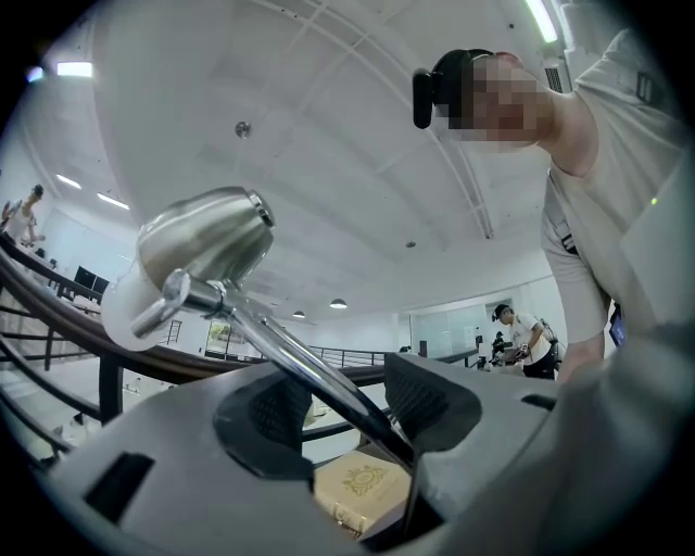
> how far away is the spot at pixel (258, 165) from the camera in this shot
2.32 m
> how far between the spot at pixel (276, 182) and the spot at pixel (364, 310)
4.67 m
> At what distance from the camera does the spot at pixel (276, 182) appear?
2.68 m
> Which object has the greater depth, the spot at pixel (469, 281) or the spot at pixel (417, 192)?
the spot at pixel (469, 281)
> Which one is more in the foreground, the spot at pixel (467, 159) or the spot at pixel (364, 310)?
the spot at pixel (467, 159)
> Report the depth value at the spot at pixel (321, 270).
5.70 m
